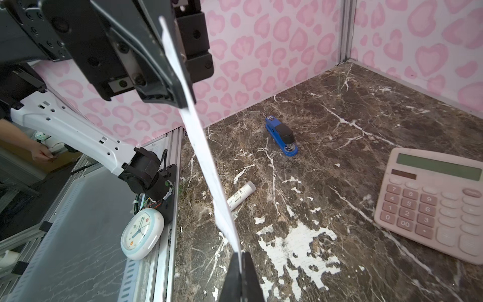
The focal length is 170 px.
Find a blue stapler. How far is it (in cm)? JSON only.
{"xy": [280, 132], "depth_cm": 43.0}
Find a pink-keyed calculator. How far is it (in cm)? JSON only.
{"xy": [430, 200], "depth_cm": 27.0}
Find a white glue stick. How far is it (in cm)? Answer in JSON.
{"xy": [240, 195], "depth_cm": 39.4}
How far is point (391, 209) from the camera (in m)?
0.284
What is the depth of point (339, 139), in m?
0.428
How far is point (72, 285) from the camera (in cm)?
41.7
